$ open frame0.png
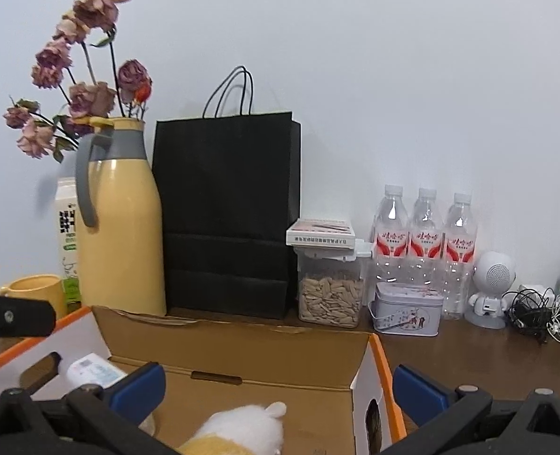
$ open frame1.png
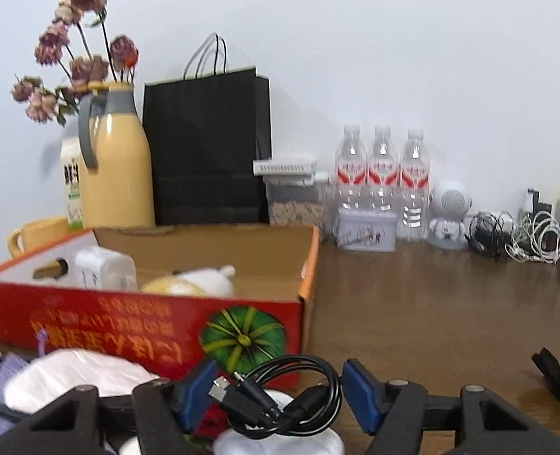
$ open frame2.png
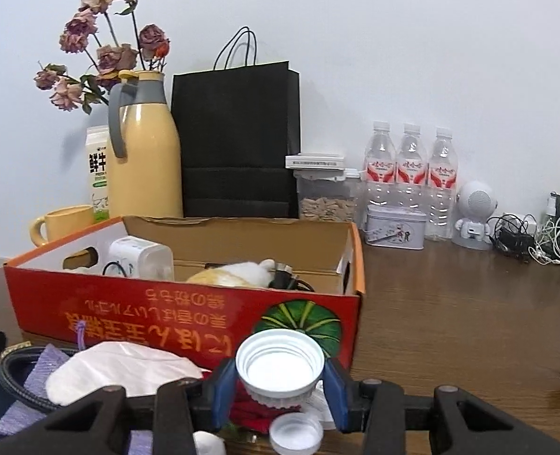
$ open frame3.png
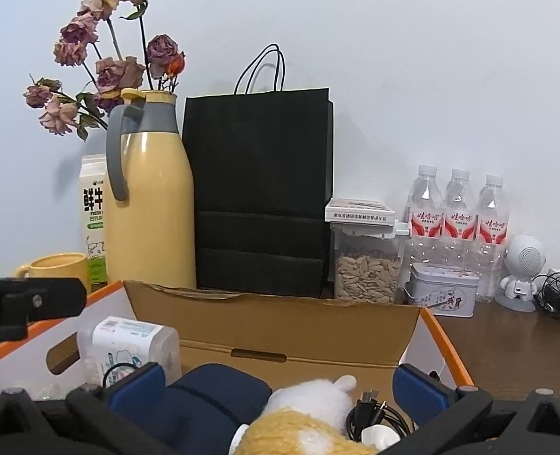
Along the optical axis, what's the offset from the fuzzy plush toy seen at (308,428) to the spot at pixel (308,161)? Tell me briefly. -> 358 millimeters more distance.
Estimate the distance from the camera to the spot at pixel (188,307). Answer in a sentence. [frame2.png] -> The spot at pixel (188,307) sits about 226 millimeters away.
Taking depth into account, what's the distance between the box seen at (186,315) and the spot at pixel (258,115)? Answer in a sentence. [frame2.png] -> I'd say 476 millimeters.
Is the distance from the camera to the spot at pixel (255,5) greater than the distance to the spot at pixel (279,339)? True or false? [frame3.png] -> true
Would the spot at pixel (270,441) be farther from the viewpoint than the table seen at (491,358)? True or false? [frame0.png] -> false
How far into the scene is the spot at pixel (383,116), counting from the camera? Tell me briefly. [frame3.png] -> 593 millimeters, roughly.
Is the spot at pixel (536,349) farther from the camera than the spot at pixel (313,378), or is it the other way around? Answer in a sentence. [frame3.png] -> The spot at pixel (536,349), it's more distant.
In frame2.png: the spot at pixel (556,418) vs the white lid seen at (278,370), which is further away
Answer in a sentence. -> The spot at pixel (556,418) lies farther out.
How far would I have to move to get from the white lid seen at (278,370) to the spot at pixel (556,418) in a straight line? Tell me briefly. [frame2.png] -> Close to 215 millimeters.
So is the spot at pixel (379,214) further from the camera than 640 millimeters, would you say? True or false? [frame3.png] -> false
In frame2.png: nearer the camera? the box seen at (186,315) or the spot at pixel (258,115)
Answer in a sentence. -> The closer one is the box seen at (186,315).
